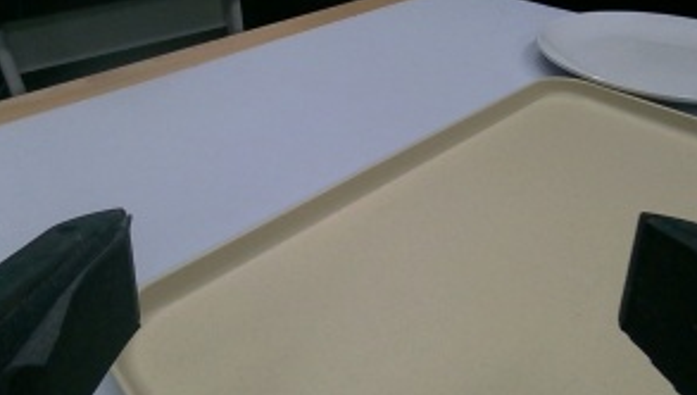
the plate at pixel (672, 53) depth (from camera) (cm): 47.4
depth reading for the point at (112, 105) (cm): 40.3
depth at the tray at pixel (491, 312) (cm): 23.5
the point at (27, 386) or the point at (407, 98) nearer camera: point at (27, 386)
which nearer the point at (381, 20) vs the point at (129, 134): point at (129, 134)
